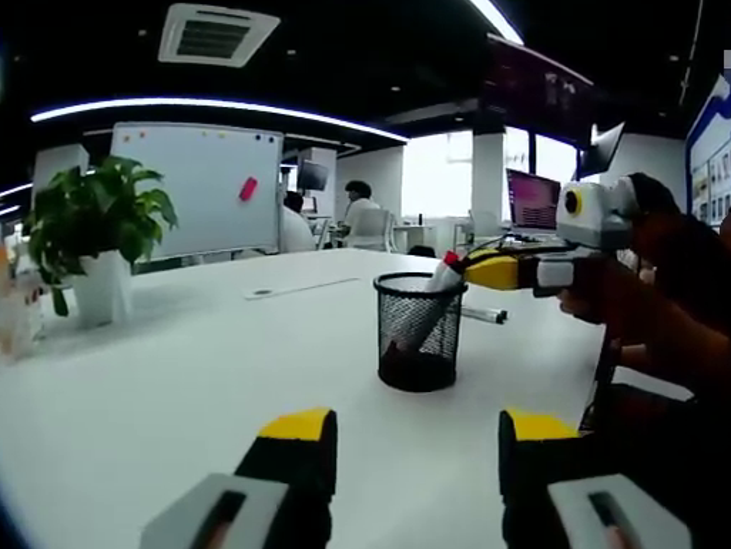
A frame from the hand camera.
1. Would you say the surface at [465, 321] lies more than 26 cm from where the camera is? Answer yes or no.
Yes.
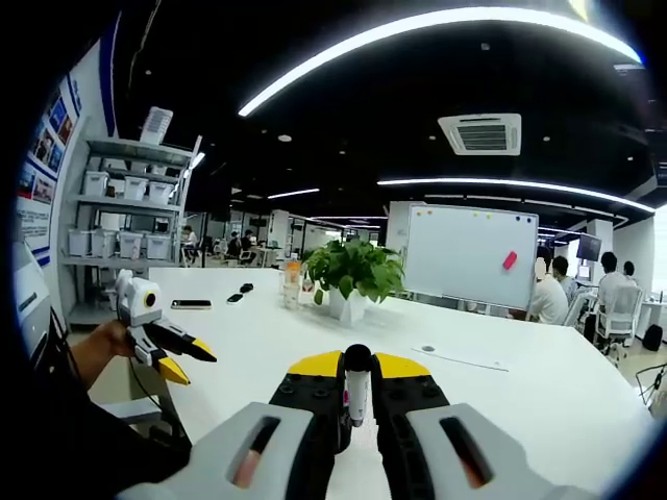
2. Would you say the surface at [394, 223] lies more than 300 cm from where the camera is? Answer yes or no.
Yes.
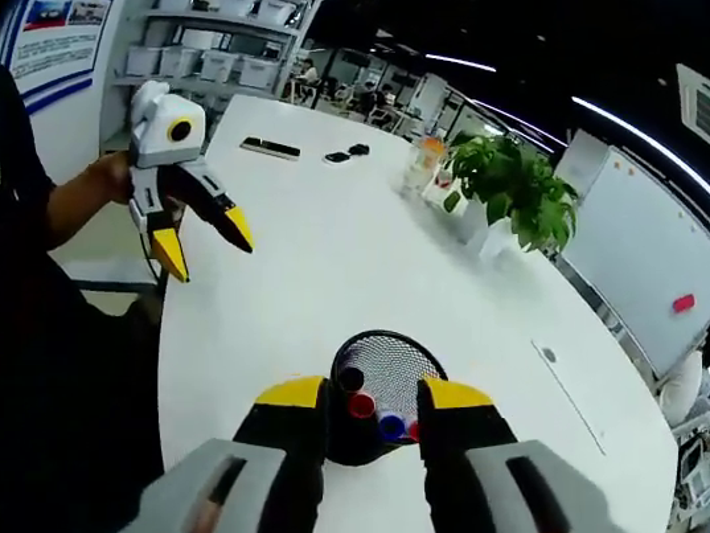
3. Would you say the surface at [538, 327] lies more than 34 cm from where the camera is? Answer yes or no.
Yes.
